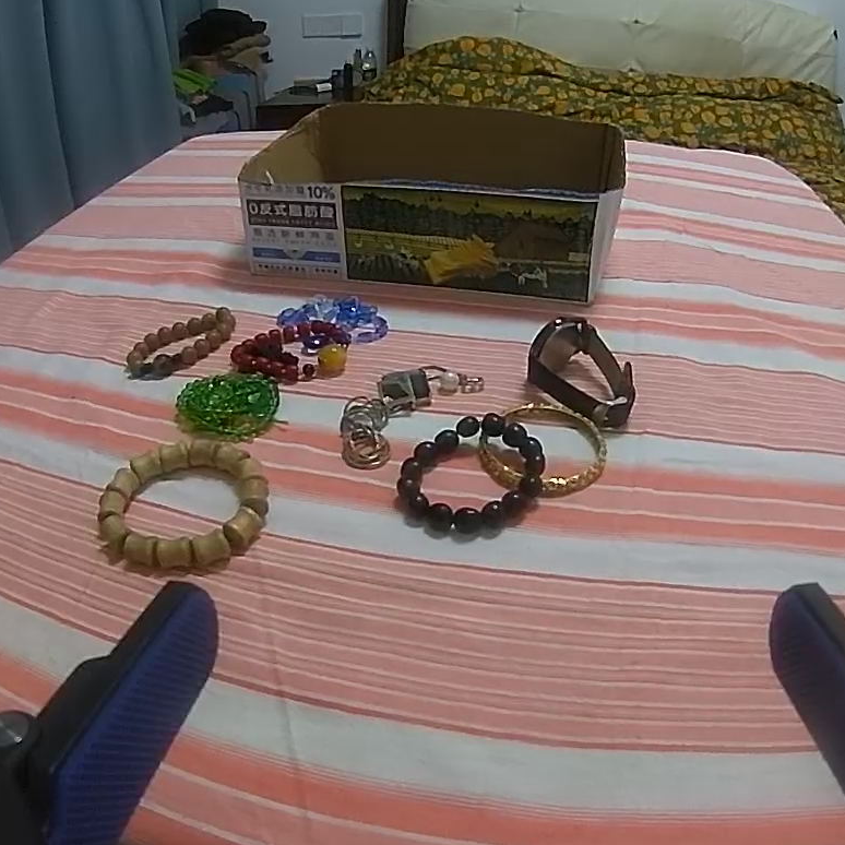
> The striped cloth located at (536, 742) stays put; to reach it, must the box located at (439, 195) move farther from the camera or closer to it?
Closer
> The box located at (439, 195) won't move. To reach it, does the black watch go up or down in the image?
Up
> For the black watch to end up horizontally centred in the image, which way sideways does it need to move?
Left
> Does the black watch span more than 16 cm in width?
Nope
